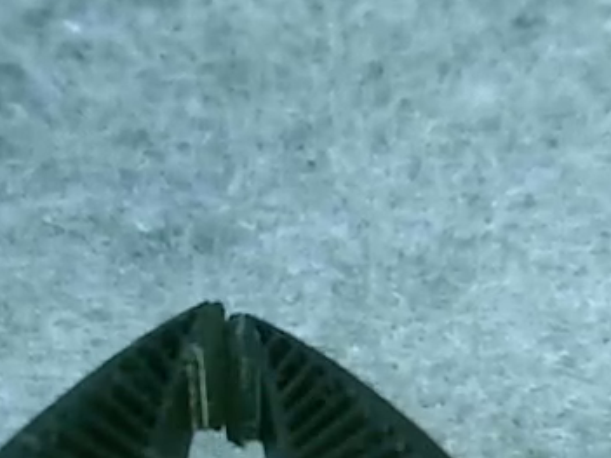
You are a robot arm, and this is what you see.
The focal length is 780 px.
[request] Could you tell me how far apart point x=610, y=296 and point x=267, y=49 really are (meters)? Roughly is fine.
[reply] 0.07 meters.
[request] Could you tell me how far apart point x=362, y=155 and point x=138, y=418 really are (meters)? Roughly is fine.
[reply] 0.05 meters.
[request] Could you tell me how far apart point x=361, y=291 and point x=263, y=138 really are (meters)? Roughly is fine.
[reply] 0.03 meters.
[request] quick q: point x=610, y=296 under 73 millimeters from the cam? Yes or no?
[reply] No.
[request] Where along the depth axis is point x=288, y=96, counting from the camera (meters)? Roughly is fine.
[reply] 0.11 meters.
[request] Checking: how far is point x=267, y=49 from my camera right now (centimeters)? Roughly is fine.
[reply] 11 centimeters.
